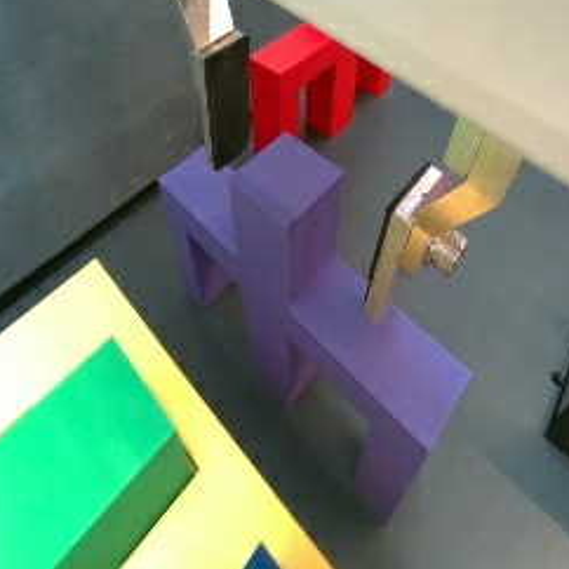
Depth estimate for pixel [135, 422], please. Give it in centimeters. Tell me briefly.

From where the picture was taken, pixel [135, 422] is about 10.8 cm away.

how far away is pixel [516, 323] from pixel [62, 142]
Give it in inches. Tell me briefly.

The vector from pixel [62, 142] to pixel [516, 323] has a length of 12.1 in.

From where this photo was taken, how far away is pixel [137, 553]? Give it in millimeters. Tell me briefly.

Pixel [137, 553] has a depth from the camera of 113 mm.

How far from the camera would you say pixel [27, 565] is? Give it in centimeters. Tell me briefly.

The depth of pixel [27, 565] is 8.9 cm.

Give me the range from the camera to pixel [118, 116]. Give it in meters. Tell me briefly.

The z-distance from the camera to pixel [118, 116] is 0.266 m.

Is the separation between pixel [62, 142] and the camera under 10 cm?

No.

